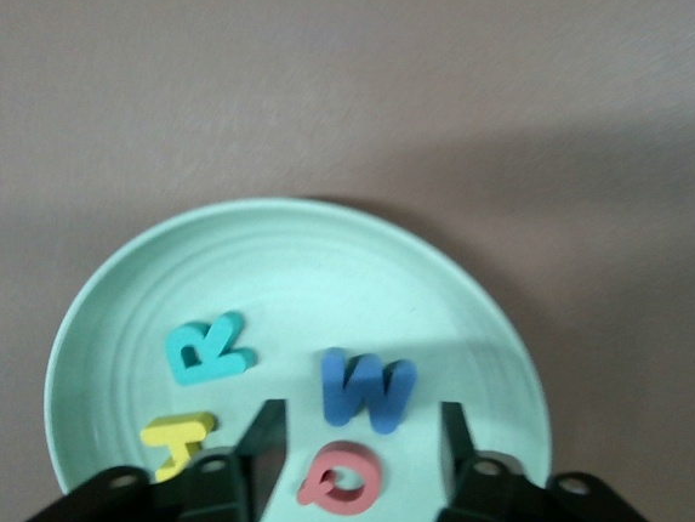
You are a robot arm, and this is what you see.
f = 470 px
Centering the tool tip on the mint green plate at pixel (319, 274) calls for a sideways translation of 2 centimetres left.
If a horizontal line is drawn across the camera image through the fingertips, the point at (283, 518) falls below it.
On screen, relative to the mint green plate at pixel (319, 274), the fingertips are lower.
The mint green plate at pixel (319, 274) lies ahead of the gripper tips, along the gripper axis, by 3 centimetres.
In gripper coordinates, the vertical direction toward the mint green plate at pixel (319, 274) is up.
